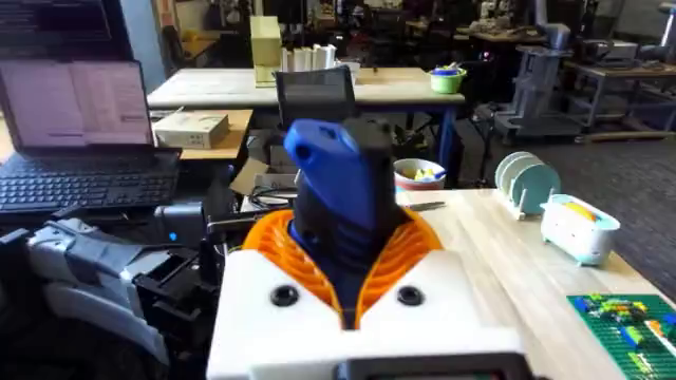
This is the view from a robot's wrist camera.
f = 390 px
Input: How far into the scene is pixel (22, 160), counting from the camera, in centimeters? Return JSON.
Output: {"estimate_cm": 99.0}
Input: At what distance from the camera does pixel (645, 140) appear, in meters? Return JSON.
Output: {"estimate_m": 3.240}
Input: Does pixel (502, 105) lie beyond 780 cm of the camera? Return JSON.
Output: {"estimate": false}
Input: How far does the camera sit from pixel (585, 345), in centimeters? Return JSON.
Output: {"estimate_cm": 54.1}
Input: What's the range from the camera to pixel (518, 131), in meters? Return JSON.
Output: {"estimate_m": 3.168}
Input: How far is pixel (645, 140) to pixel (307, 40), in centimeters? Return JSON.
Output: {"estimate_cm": 313.4}
